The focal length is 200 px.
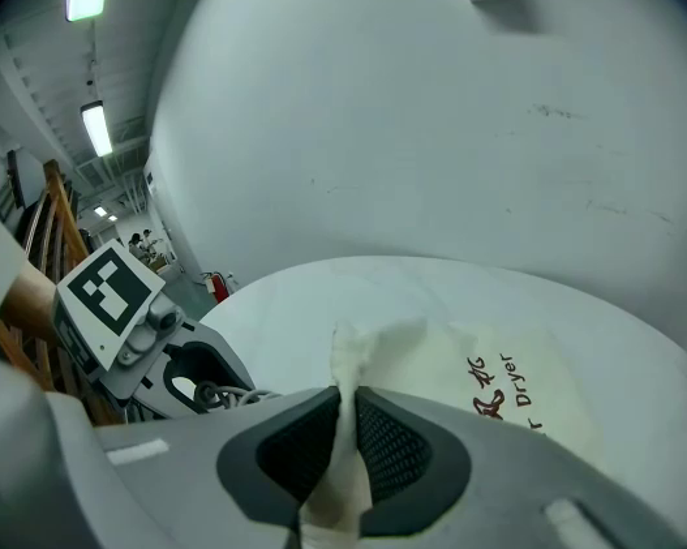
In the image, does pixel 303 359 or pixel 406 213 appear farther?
pixel 406 213

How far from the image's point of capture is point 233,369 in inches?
7.12

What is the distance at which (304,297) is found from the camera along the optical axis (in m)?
0.416

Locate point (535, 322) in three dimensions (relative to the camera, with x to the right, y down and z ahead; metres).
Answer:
(0.290, 0.068, 0.219)

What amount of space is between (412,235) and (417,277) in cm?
12.3

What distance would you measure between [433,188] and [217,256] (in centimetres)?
176.2

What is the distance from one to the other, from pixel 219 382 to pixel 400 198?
0.475m

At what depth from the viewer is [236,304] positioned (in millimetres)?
450

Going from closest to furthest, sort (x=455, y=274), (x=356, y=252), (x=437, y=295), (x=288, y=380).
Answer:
(x=288, y=380) → (x=437, y=295) → (x=455, y=274) → (x=356, y=252)

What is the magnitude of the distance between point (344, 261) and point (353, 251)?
8.5 centimetres

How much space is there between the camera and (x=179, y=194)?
5.295 feet

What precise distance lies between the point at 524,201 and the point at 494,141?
0.121m

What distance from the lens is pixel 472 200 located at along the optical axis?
33.9 cm

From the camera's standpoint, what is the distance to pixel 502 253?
0.341 metres

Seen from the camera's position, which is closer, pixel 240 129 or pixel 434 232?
pixel 434 232

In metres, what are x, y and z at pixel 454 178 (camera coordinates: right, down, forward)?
(0.217, -0.196, 0.343)

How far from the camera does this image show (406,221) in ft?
1.484

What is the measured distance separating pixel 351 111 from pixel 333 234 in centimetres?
34.3

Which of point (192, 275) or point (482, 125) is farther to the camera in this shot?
point (192, 275)

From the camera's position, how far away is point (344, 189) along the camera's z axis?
0.516 m

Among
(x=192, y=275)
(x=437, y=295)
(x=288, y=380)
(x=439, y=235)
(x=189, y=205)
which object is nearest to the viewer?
(x=288, y=380)

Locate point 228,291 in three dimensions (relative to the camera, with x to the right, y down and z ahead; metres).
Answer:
(-1.167, 0.158, 1.854)

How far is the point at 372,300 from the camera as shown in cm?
35.9
